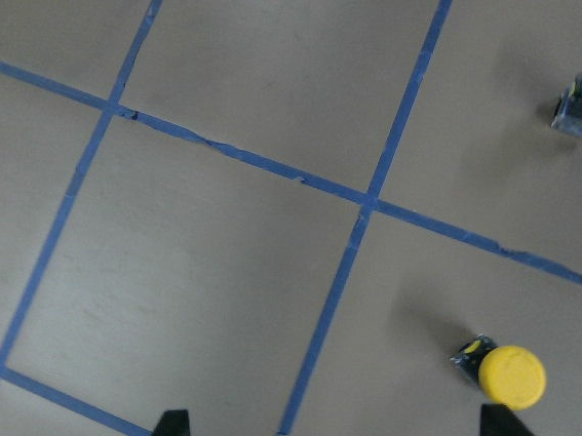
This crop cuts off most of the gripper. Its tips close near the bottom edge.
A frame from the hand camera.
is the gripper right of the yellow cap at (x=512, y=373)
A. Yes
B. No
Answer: B.
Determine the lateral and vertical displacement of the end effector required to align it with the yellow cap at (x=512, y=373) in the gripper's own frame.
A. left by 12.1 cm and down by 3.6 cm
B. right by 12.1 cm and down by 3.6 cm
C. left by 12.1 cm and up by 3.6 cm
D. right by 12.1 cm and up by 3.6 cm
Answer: B.
